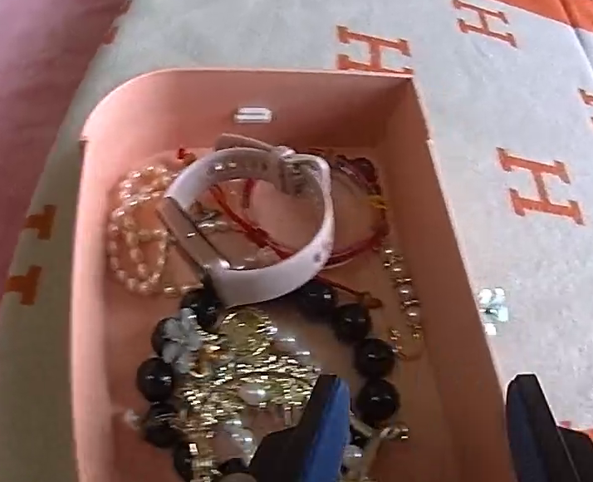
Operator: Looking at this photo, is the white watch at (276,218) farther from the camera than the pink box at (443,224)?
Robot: Yes
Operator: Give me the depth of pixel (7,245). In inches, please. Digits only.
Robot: 13.0
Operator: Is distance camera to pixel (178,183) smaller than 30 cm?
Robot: Yes
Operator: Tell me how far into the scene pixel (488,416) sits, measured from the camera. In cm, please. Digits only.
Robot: 14.7
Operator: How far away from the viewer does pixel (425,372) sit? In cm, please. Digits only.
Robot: 18.7
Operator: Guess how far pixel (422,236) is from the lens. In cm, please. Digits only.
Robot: 19.2
